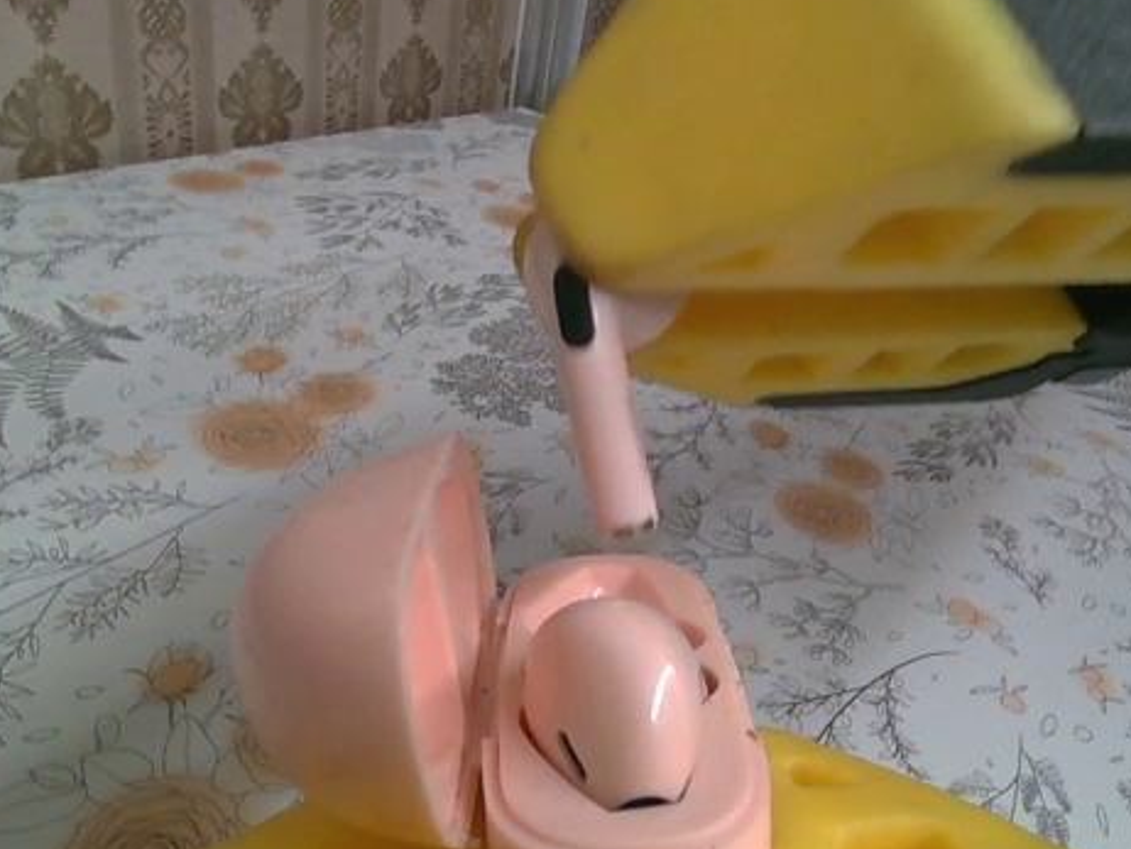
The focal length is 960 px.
Jaw opening for the pink earbud at 615,681? In cm, please.

1.2 cm.

